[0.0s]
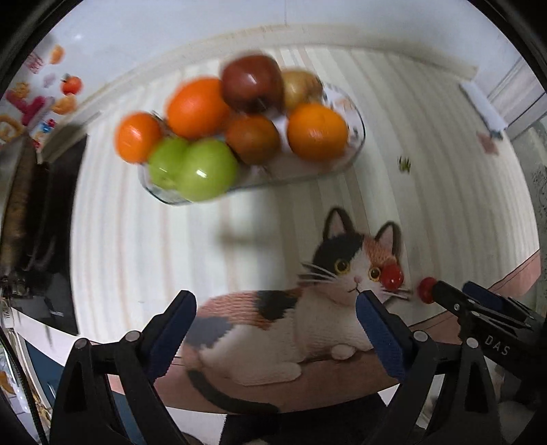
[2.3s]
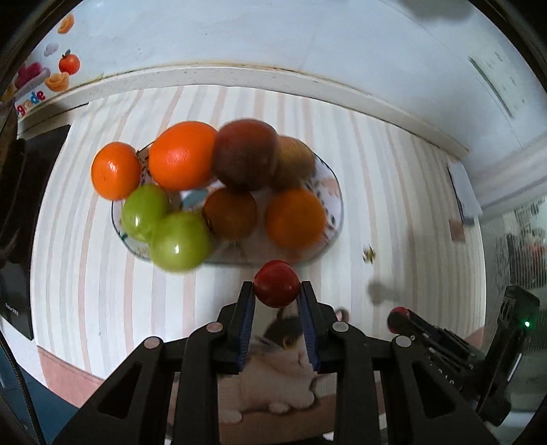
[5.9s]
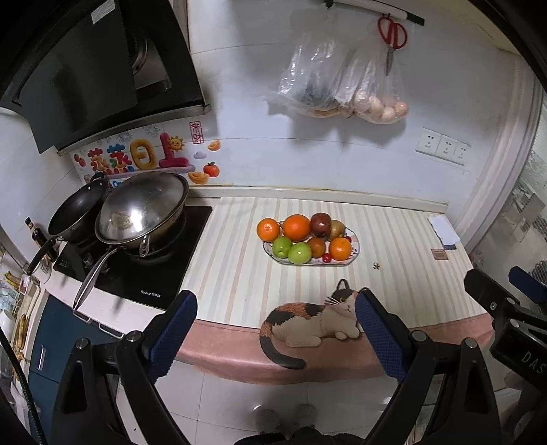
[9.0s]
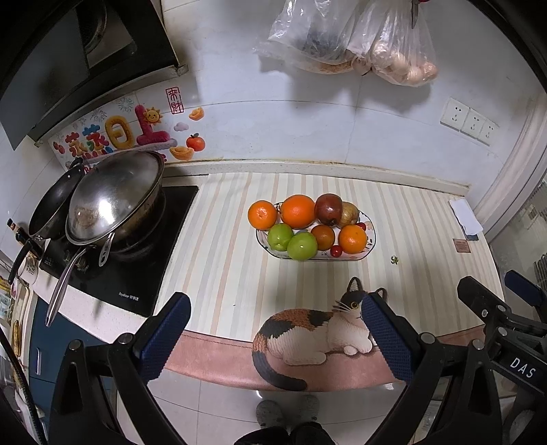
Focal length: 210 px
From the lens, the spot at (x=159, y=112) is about 464 millimeters away.
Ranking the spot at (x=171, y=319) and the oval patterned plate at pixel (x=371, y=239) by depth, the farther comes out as the oval patterned plate at pixel (x=371, y=239).
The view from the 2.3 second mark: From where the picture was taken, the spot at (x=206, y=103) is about 280 millimeters away.
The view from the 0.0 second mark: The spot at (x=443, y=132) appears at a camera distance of 233 millimeters.
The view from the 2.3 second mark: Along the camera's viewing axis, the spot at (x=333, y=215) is 247 millimeters out.
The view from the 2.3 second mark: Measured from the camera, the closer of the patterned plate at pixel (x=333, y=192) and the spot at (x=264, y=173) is the spot at (x=264, y=173).
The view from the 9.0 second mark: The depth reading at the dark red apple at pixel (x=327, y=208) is 407 millimeters.
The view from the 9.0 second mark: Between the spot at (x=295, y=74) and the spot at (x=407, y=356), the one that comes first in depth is the spot at (x=407, y=356).
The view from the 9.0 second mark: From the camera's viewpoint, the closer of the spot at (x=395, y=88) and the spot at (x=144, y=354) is the spot at (x=144, y=354).
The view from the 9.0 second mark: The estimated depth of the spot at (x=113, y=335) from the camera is 342 millimeters.
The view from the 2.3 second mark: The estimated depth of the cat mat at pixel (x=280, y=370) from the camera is 212 millimeters.
